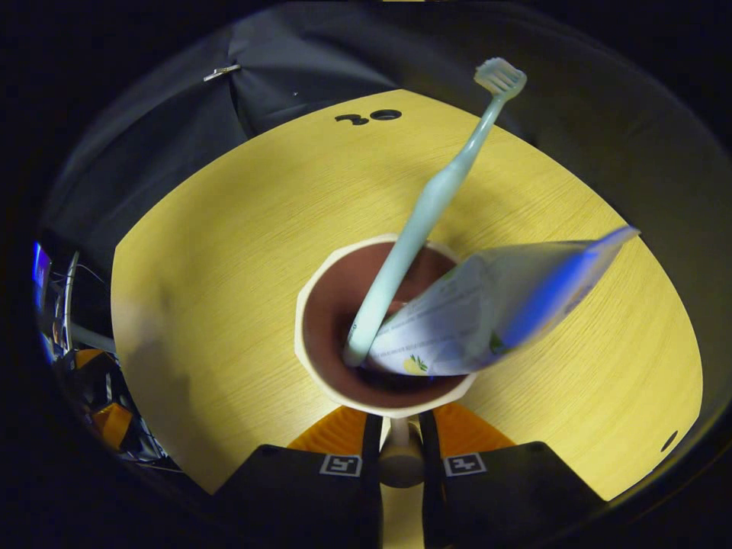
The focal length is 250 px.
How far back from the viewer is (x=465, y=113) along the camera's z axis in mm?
332

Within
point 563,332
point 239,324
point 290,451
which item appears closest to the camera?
point 290,451

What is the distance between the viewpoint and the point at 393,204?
0.832 ft

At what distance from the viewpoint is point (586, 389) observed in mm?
130

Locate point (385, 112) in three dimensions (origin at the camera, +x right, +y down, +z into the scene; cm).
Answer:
(2.4, -34.6, 36.5)

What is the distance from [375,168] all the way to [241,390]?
32.4 cm

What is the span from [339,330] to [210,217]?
327 millimetres

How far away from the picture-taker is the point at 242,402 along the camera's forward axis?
0.611 feet

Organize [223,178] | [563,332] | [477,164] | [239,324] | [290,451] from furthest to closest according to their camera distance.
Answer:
[223,178]
[477,164]
[239,324]
[563,332]
[290,451]

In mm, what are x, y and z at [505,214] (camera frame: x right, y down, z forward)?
(146, -74, 224)

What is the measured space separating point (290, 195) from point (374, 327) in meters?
0.26

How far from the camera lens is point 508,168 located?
0.25 metres

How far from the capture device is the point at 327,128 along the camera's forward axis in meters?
0.37

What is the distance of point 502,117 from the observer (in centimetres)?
26.6

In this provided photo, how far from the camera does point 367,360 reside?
11.2cm

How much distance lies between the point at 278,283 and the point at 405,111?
15.91 inches

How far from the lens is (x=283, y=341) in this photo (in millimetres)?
208

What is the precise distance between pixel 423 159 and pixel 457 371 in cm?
30.1

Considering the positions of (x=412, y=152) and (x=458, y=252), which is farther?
(x=412, y=152)

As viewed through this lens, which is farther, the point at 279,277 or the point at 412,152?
the point at 412,152

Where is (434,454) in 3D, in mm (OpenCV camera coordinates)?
(21, 72, 62)

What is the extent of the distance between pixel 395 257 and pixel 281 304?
0.543 feet

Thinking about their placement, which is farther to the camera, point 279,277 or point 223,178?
point 223,178
